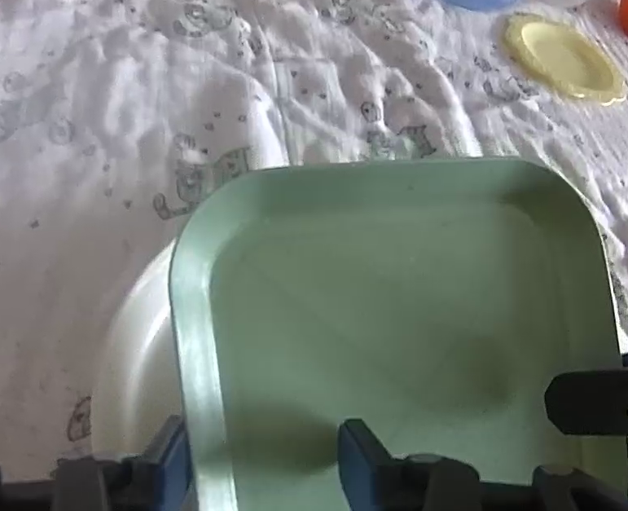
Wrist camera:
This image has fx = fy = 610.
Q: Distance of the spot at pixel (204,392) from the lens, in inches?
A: Roughly 6.1 inches
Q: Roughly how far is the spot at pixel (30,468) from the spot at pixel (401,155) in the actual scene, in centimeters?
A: Roughly 21.8 centimeters
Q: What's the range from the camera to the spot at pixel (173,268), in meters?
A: Roughly 0.155 meters
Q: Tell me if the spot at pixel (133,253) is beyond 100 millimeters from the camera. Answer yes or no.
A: Yes
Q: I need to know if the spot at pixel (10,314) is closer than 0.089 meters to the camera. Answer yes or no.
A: No
